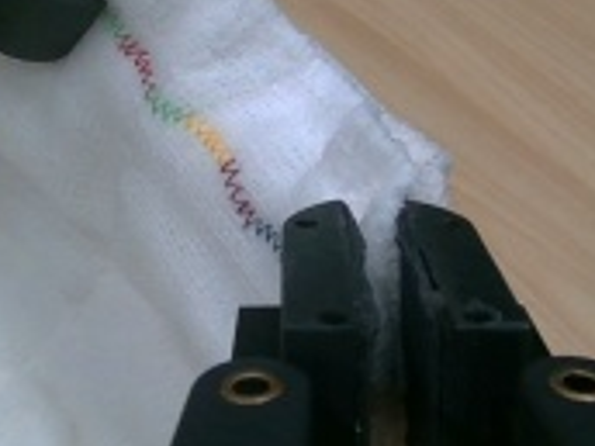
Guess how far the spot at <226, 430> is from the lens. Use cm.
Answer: The spot at <226, 430> sits about 6.2 cm away.
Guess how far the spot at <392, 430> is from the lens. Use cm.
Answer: The spot at <392, 430> sits about 9.4 cm away.
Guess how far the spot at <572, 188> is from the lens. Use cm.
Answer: The spot at <572, 188> sits about 25.2 cm away.
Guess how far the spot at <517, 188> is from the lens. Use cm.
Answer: The spot at <517, 188> sits about 25.0 cm away.
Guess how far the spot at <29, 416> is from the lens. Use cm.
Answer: The spot at <29, 416> sits about 18.3 cm away.
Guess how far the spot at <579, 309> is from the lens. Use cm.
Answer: The spot at <579, 309> sits about 22.2 cm away.
